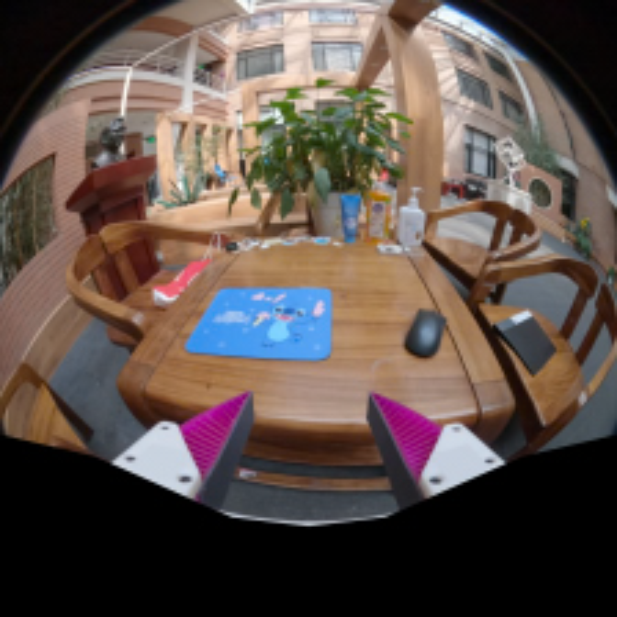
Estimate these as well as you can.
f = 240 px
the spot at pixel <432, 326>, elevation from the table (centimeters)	3
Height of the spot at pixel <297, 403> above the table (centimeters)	0
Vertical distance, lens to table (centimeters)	28
